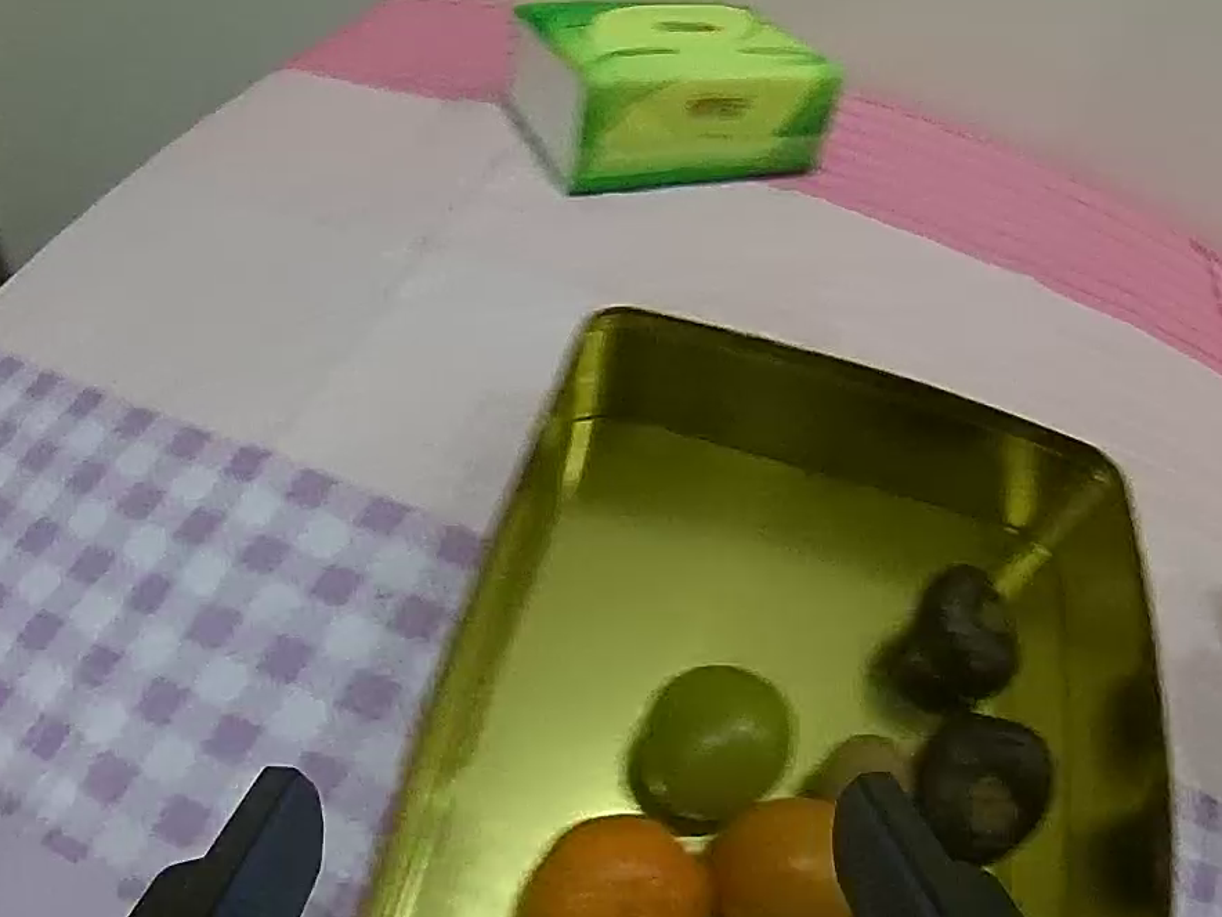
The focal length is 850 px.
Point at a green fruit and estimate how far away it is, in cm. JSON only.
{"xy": [711, 748], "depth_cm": 18.6}
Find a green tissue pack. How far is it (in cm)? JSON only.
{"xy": [626, 93], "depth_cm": 31.5}
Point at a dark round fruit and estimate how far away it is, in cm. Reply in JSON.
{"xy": [980, 773], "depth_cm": 18.9}
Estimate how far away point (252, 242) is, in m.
0.320
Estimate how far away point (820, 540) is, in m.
0.256
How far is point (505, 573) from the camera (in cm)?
21.1
